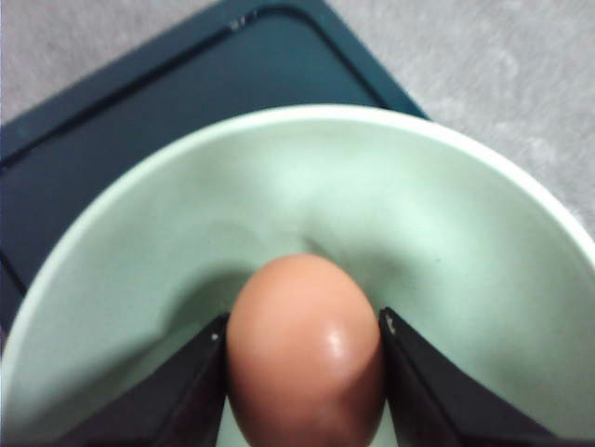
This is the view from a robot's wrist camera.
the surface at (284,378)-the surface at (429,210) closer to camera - the surface at (284,378)
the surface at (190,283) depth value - 12 cm
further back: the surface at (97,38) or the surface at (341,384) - the surface at (97,38)
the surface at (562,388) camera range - 10 cm
